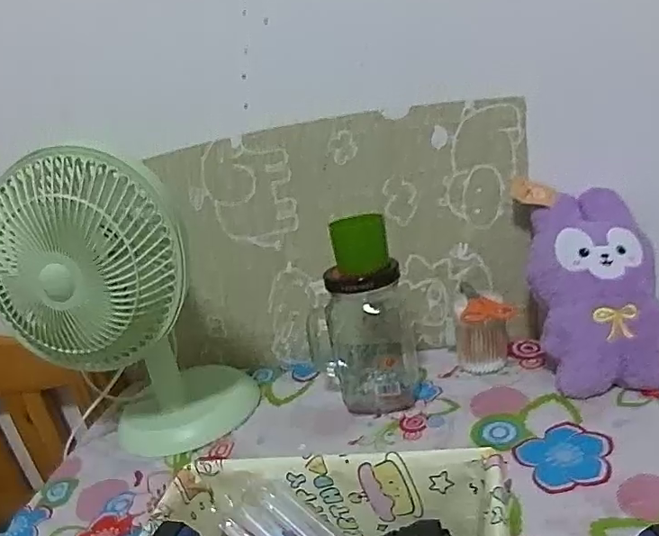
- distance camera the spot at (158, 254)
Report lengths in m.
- 0.454 m
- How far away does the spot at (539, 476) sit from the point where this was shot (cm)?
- 38.4 cm
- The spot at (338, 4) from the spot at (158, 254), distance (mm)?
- 327 mm
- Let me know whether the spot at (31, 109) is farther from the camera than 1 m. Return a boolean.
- false
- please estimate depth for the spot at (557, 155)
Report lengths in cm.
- 56.5 cm
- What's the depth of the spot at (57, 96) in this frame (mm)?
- 635 mm
